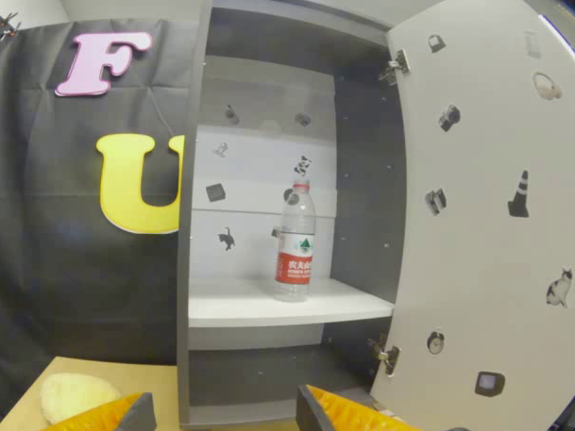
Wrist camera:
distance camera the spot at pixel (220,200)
0.672 m
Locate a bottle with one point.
(295,240)
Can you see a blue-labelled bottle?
no
